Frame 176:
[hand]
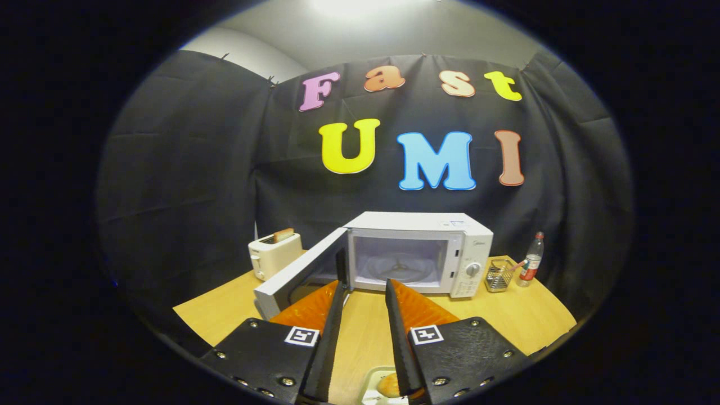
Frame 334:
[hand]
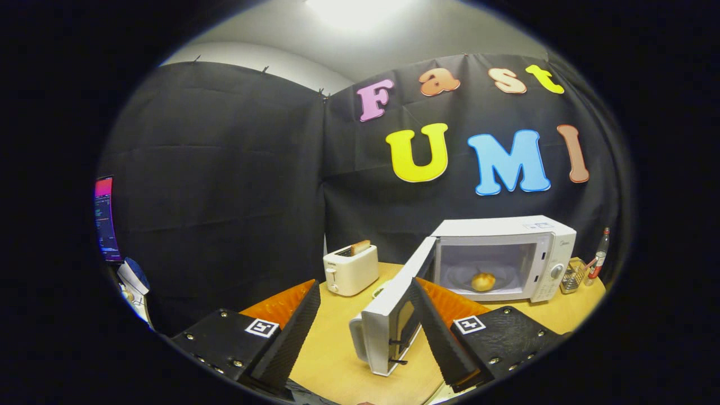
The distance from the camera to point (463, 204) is 28.0 inches.
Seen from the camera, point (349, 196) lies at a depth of 39.9 inches.
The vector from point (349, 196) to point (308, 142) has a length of 17.6 inches.
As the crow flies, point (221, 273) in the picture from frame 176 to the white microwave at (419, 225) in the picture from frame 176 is 38.9 inches.
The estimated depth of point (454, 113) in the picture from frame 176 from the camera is 26.6 inches.
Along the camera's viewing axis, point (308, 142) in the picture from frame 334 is 39.1 inches out.
